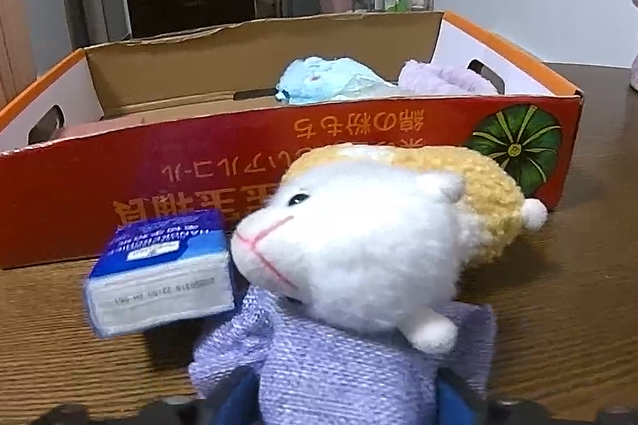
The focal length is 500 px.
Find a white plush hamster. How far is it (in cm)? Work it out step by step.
Position in the image: (361, 242)
Edge pixels: (234, 234), (462, 266)
Span in the image = sqrt((462 - 234)^2 + (266 - 234)^2) = 230 px
Actual span ≈ 6.1 cm
Depth = focal length * actual span / span in the image = 500 * 6.1 / 230 = 13.3 cm
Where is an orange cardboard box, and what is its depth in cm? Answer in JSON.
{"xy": [124, 133], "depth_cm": 19.9}
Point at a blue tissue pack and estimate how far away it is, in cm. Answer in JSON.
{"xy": [161, 271], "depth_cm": 16.0}
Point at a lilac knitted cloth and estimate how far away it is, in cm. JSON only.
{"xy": [346, 403], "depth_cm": 12.4}
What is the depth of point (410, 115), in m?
0.216
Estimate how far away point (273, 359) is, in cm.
13.2
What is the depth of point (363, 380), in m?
0.127
